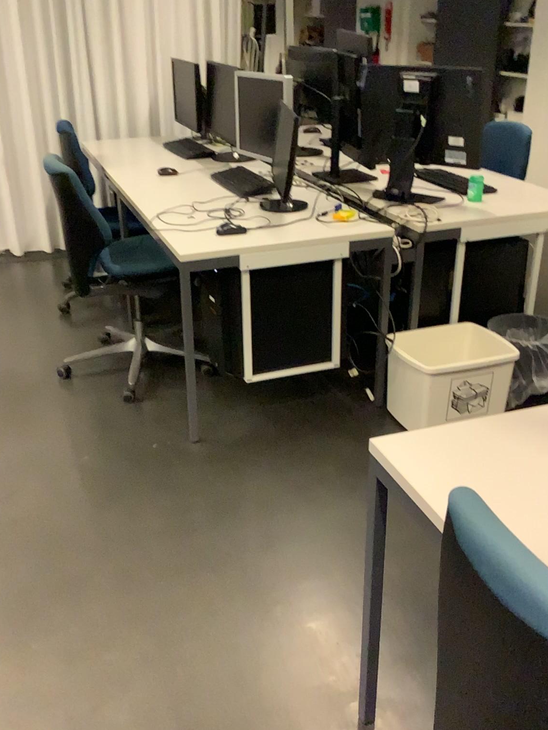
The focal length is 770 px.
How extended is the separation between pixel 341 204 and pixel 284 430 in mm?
928

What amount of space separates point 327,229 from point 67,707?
1.71 metres

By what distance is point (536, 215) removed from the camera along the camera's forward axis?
9.75 ft

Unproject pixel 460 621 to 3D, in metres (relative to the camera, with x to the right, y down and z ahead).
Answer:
(0.22, 0.30, 0.92)

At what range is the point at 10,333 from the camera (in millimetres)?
3755

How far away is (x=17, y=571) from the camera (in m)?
2.20

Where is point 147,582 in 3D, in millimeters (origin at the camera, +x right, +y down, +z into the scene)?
(-356, 609, 2167)

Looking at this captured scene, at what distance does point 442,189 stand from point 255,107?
962 mm

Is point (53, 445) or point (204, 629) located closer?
point (204, 629)

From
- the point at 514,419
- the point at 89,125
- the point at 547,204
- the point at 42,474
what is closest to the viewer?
the point at 514,419

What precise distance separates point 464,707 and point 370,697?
2.46 ft

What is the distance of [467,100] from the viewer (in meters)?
3.58

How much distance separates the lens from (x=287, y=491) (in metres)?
2.56

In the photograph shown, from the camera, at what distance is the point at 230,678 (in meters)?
1.86

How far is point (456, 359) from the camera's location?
275 centimetres

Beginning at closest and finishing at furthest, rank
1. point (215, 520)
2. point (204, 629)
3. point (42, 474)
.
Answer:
point (204, 629)
point (215, 520)
point (42, 474)

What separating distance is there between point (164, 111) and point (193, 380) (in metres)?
2.35

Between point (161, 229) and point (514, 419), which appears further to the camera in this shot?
point (161, 229)

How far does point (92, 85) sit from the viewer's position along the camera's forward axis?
4.64 m

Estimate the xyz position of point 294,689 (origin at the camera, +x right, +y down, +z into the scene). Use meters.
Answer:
(0.05, 0.76, 1.83)

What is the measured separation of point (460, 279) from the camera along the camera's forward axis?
9.92 feet

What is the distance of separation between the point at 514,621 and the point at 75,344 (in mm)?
3072

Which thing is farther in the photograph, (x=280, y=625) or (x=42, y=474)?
(x=42, y=474)
